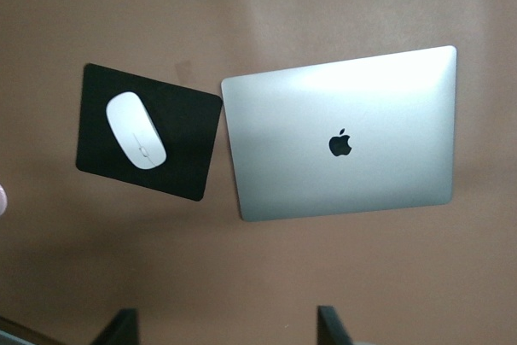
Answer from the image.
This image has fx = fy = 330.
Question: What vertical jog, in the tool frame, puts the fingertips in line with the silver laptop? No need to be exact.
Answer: 11 centimetres up

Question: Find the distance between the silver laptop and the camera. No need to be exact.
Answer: Around 45 centimetres

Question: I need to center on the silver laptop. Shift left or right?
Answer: Right

